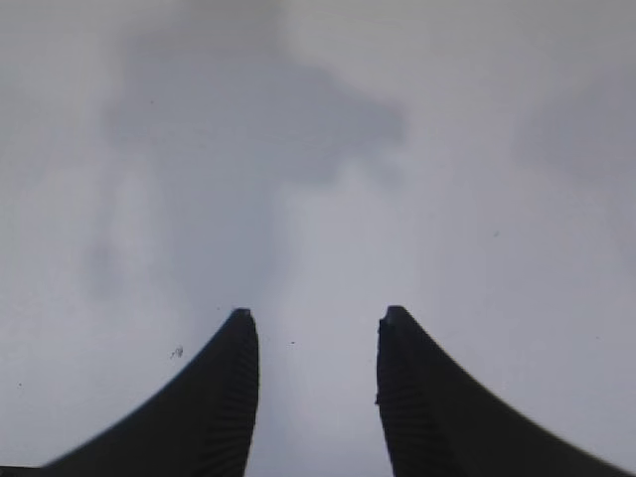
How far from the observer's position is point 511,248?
27.6 centimetres

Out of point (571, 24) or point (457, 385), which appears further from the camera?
point (571, 24)

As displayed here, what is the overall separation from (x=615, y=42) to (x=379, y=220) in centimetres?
16.0

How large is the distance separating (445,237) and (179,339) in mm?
164

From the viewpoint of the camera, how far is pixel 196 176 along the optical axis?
276 millimetres

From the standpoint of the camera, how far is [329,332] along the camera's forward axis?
0.925ft

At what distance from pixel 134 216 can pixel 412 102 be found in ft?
0.555

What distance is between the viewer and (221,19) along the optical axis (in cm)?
26.9

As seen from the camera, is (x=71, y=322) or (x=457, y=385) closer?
(x=457, y=385)

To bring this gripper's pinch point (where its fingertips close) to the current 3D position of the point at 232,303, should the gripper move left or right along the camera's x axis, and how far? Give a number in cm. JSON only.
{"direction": "left", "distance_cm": 5.0}

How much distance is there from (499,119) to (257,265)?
0.158 metres

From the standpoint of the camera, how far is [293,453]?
0.289 metres

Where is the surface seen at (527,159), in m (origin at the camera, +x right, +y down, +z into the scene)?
(0.115, -0.033, 0.272)

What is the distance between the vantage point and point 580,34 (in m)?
0.267

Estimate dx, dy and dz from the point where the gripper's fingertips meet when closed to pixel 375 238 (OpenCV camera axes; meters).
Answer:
(0.032, -0.014, 0.156)

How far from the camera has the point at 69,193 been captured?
278mm

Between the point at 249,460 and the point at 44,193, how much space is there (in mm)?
195

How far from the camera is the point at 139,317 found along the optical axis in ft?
0.929

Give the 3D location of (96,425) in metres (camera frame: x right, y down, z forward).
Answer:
(-0.131, 0.121, 0.289)

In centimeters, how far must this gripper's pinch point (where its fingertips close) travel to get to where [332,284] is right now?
15.9

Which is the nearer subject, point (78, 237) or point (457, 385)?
point (457, 385)

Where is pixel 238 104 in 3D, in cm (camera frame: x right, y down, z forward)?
(-4.6, -6.4, 27.2)

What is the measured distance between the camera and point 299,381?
0.285m

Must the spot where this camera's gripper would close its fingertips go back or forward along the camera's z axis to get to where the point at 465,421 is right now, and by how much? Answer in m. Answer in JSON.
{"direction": "back", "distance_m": 0.050}

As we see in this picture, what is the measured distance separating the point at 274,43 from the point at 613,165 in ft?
0.653
